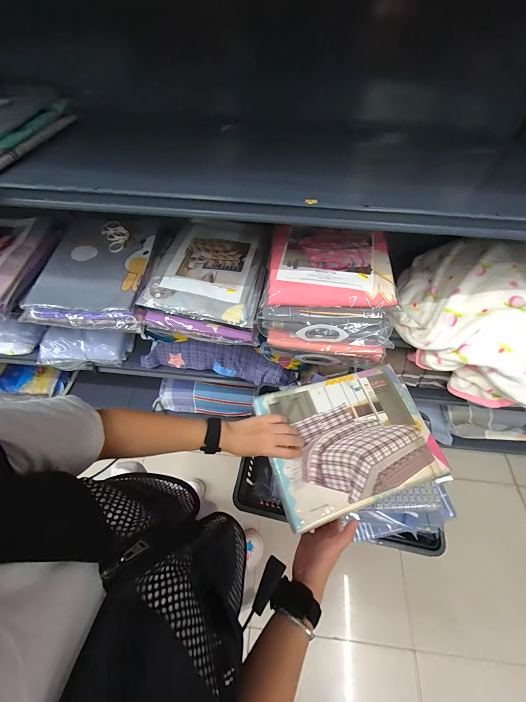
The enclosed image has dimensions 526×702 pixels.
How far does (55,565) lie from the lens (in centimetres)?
18.2

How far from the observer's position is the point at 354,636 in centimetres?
107.3

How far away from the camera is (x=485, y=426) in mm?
1130

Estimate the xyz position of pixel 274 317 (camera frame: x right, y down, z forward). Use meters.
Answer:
(0.026, -0.079, 0.632)

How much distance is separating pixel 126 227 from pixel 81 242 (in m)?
0.141

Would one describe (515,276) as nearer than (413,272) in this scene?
Yes

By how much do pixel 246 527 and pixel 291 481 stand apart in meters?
0.961

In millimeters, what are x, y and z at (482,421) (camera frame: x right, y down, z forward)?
(922, 295, 1132)

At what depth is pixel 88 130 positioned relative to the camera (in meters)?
0.659

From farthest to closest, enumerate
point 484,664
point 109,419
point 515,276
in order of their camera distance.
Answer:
point 484,664
point 515,276
point 109,419

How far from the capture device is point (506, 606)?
1.146 m

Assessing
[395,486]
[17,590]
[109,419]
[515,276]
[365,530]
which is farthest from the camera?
[515,276]

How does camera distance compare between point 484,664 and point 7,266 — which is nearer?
point 7,266

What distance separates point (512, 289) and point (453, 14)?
814 mm

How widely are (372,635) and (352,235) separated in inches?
57.60

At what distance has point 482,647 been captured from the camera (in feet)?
3.625

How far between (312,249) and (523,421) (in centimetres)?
117.4

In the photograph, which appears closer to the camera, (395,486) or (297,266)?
(395,486)

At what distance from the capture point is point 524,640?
106.5 centimetres

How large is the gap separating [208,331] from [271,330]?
163 millimetres

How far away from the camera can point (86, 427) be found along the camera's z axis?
0.330 m

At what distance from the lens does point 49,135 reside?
2.065 feet

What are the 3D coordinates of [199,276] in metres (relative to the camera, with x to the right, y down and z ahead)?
(-0.168, -0.197, 0.712)
